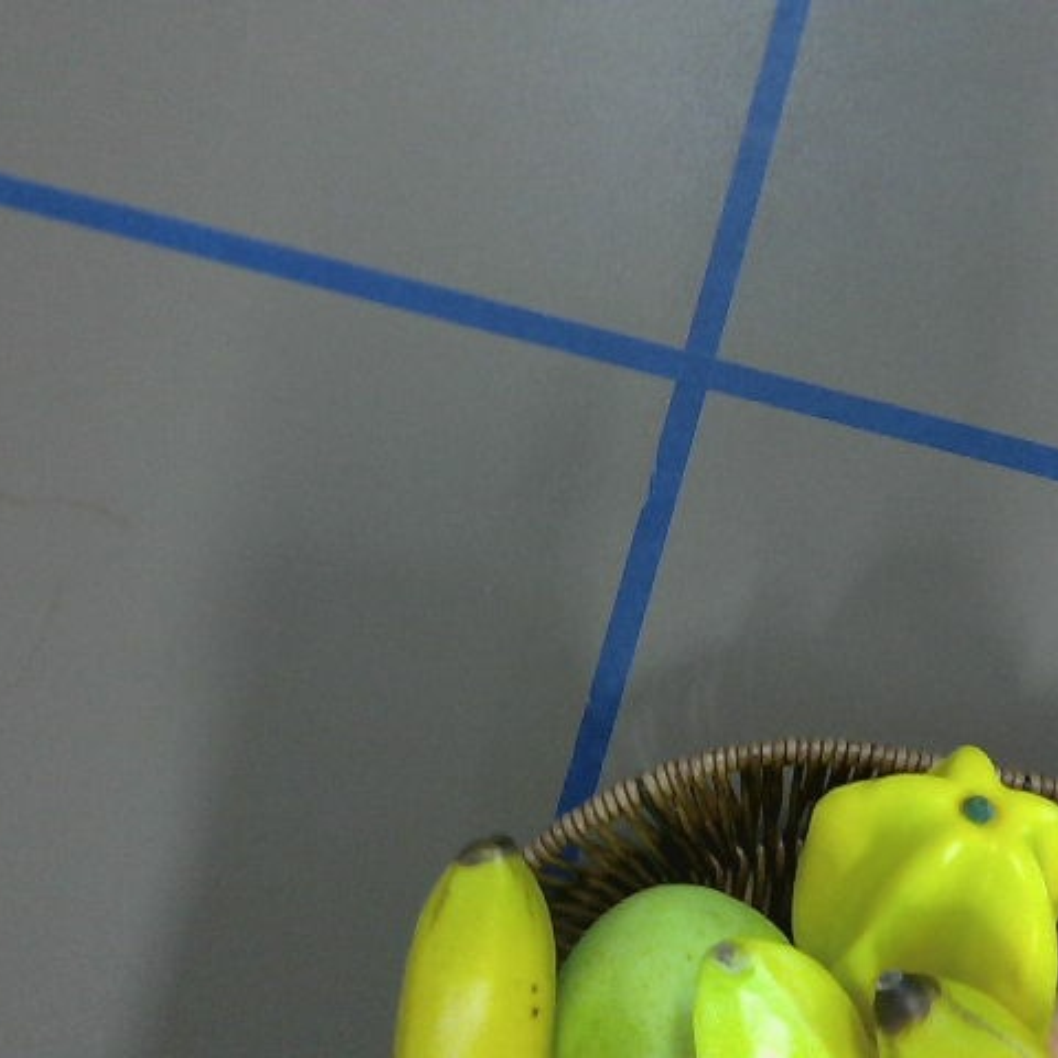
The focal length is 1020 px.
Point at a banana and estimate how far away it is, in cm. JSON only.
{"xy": [481, 964], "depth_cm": 22.9}
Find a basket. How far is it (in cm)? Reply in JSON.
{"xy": [717, 816], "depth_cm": 28.6}
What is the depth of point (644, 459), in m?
0.32
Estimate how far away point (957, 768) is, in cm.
23.7
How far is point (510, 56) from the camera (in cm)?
31.9
